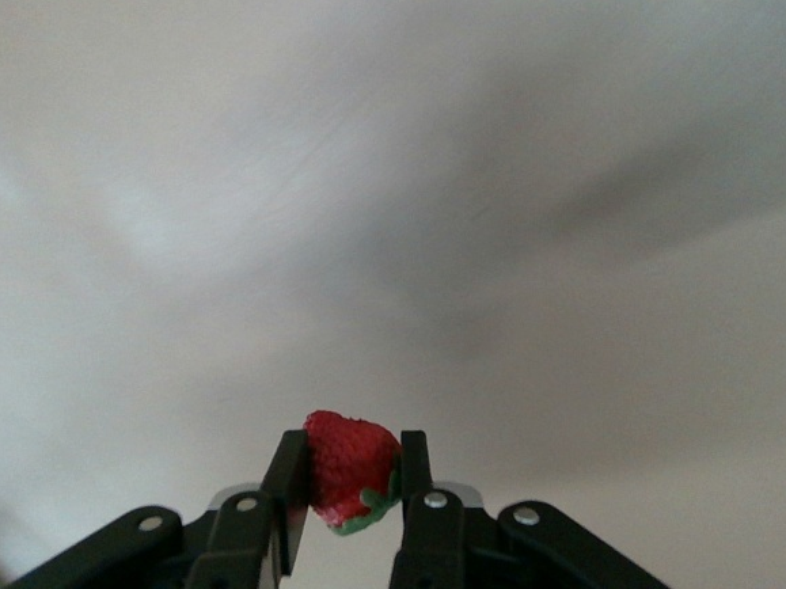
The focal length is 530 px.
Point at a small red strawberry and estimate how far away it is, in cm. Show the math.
Pixel: (353, 452)
Endpoints: (350, 418), (360, 528)
Size in the image = sqrt((360 - 350)^2 + (528 - 418)^2) = 110 px
True size: about 3.0 cm
Depth = focal length * true size / size in the image = 530 * 3.0 / 110 = 14.5 cm
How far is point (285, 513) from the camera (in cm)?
12.3
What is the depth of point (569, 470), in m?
0.288
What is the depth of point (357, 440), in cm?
15.0
